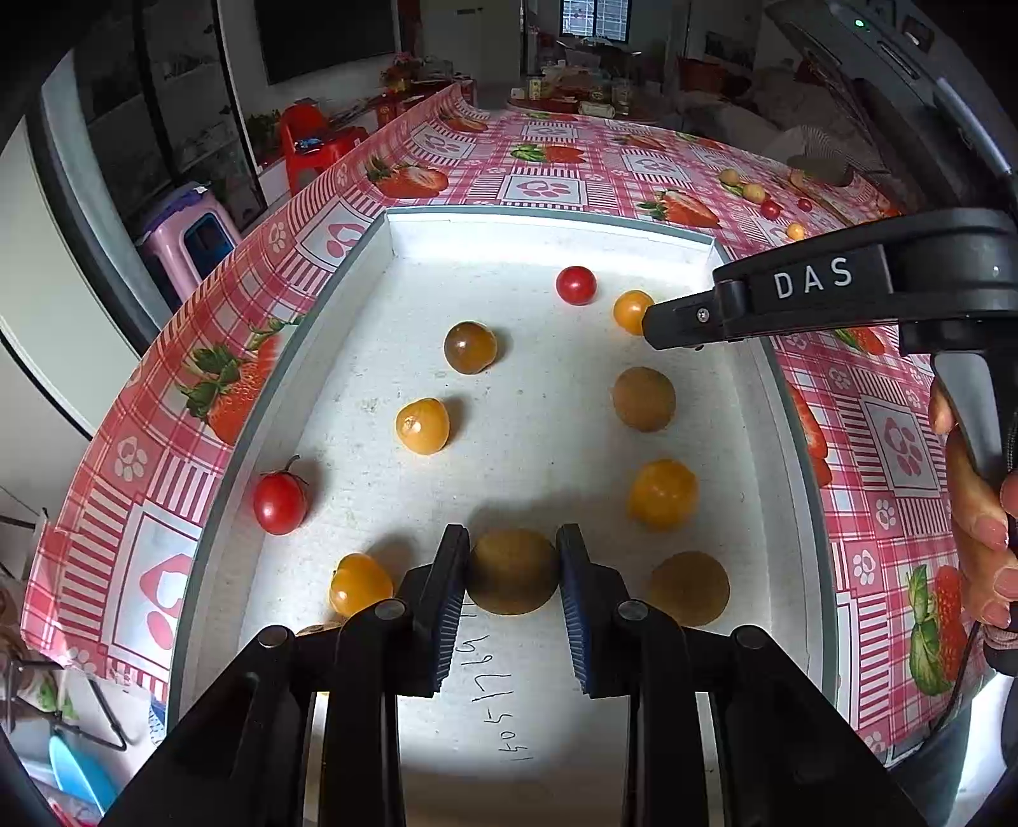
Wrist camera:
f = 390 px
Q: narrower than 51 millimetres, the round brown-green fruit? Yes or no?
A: yes
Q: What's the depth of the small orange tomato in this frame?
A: The distance from the camera to the small orange tomato is 178 millimetres.
